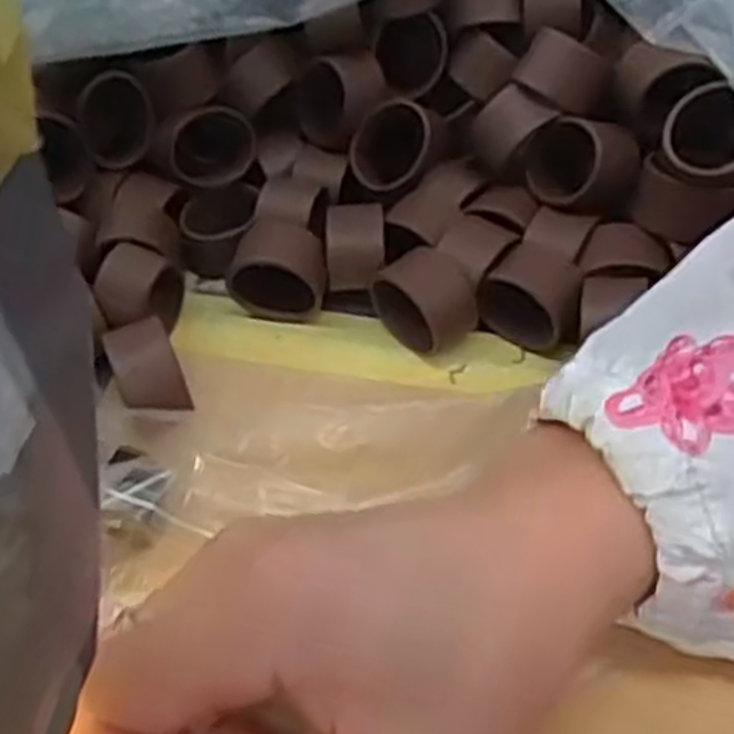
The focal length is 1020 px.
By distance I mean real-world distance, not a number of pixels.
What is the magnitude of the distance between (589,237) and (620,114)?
3.9cm

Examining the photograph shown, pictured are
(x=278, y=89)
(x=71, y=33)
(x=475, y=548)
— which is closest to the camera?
(x=475, y=548)

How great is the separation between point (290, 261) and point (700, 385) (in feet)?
0.451

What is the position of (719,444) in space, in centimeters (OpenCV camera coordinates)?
(7.0, 1.5, 20.5)

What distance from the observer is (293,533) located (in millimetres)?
195

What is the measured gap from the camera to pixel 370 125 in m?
0.332

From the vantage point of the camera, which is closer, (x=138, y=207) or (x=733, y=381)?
(x=733, y=381)

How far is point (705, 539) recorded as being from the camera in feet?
0.682

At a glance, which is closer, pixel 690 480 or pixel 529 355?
pixel 690 480

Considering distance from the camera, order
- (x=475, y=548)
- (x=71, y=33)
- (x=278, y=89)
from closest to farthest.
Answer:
(x=475, y=548) < (x=71, y=33) < (x=278, y=89)

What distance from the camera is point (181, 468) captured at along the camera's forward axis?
27.8 cm

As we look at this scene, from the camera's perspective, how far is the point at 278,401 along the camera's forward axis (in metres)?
0.304

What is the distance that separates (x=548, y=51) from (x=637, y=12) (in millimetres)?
27

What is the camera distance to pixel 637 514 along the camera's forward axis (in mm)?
210

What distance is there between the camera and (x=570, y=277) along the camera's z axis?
0.300 meters

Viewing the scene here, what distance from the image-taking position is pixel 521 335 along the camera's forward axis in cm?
31.1

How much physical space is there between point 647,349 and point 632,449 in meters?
0.027

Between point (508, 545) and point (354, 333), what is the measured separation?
0.132 meters

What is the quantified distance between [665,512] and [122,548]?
134 mm

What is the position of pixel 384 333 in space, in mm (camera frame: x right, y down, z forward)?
(5, -10, 321)

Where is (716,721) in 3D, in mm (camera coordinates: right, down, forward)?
(81, 82, 238)

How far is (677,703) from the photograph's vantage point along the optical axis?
0.240 meters

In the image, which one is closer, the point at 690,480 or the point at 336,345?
the point at 690,480
